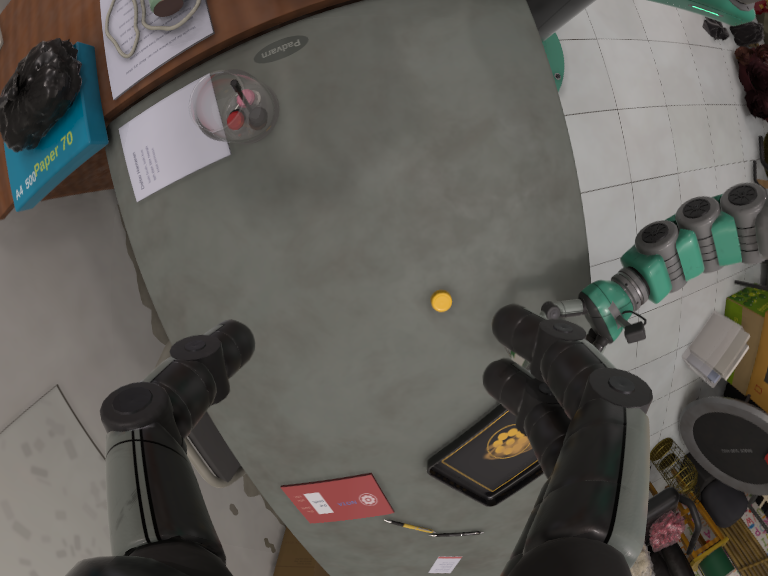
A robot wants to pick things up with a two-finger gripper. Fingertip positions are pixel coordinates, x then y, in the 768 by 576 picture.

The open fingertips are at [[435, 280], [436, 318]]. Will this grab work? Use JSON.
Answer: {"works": true}

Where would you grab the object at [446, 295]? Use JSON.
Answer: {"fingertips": [[423, 305], [457, 292]]}

